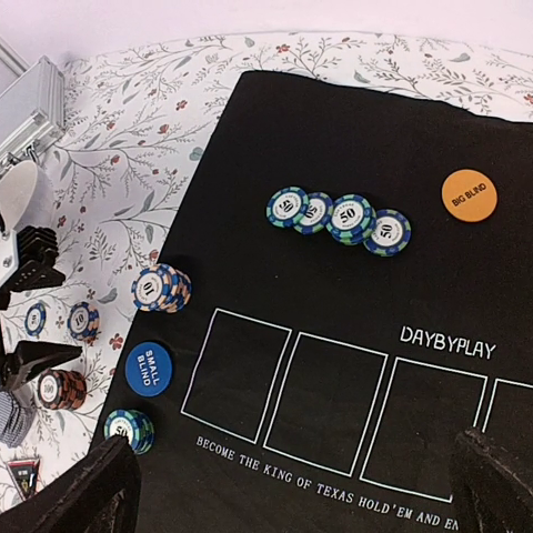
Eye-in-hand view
From the hand's current position, the orange button is to the right.
The orange button lies ahead of the gripper tips, along the gripper axis, by 0.226 m.
From the hand camera's perspective, the orange button is offset from the gripper centerline by 0.019 m up.
